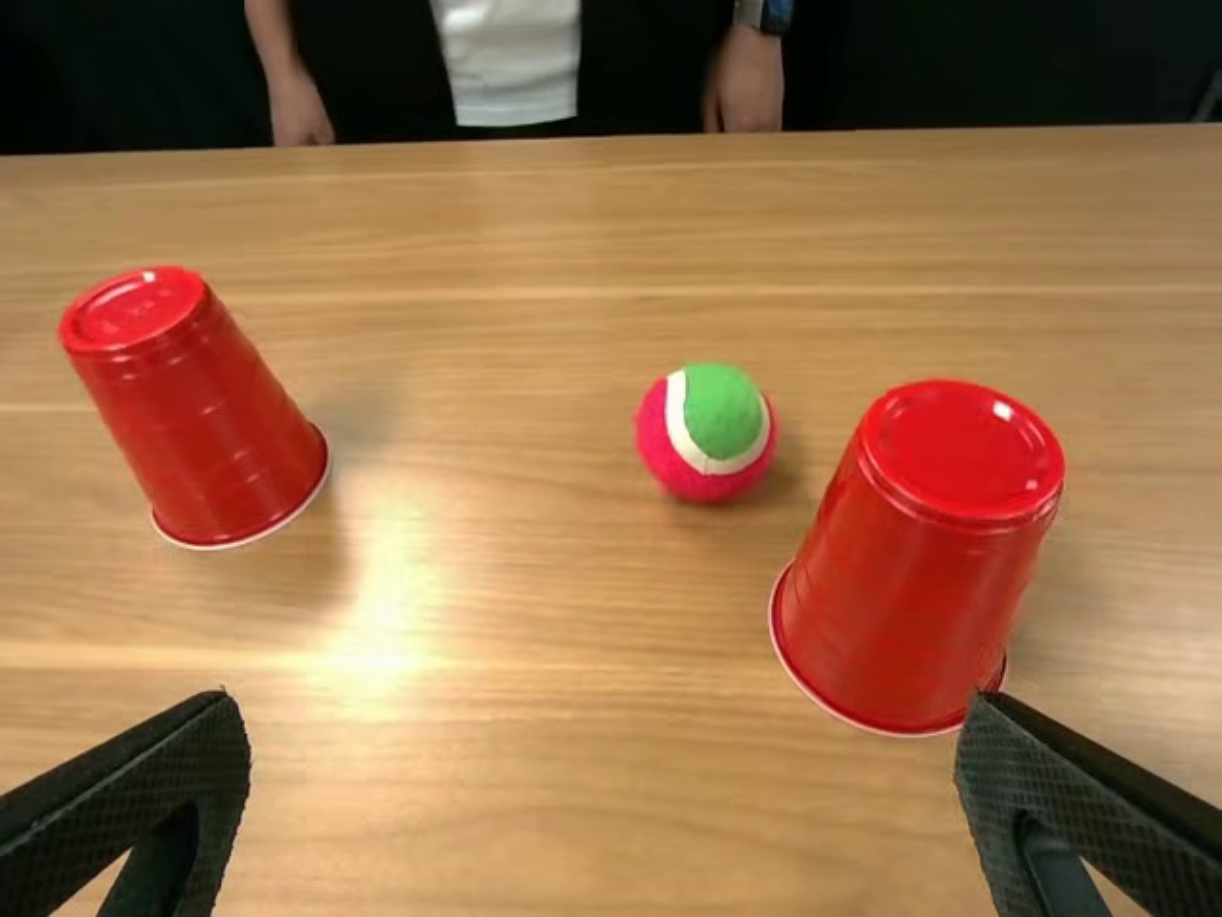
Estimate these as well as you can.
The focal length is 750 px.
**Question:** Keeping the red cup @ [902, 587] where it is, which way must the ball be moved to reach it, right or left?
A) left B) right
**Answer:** B)

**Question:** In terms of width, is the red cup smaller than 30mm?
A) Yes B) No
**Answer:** B)

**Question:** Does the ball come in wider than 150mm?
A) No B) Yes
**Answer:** A)

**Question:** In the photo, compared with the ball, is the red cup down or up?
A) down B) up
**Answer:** A)

